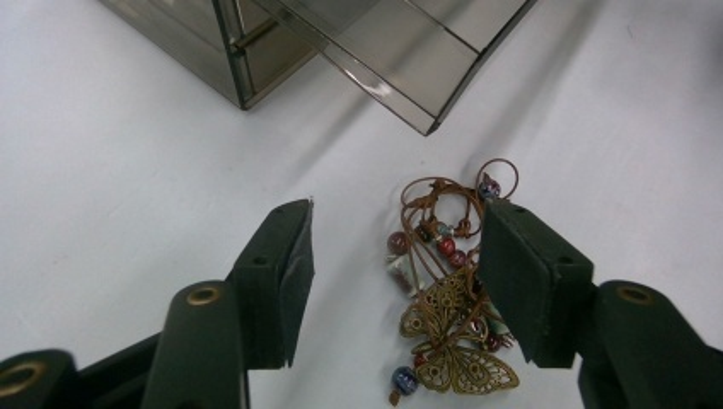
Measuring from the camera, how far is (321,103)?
18.7 cm

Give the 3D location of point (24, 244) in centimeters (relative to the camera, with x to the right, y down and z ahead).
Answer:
(-13.1, 1.6, 14.3)

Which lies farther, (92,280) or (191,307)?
(92,280)

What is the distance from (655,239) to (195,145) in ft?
0.754

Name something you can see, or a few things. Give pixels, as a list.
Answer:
- brown cord necklace (447, 299)

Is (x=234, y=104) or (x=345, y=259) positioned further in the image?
(x=234, y=104)

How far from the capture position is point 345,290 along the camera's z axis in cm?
15.4

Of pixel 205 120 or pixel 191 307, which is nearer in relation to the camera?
pixel 191 307

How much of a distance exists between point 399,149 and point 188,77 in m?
0.110

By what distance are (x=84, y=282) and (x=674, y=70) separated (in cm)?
34.1

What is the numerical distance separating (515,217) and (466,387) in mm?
82

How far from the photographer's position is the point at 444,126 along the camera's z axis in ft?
0.632

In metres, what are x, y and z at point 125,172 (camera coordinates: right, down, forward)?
(-0.102, -0.014, 0.159)

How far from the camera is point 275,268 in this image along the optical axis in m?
0.069

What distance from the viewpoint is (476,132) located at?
195mm

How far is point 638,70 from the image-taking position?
9.08 inches

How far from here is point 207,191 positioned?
6.36 inches

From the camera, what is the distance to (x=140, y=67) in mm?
180
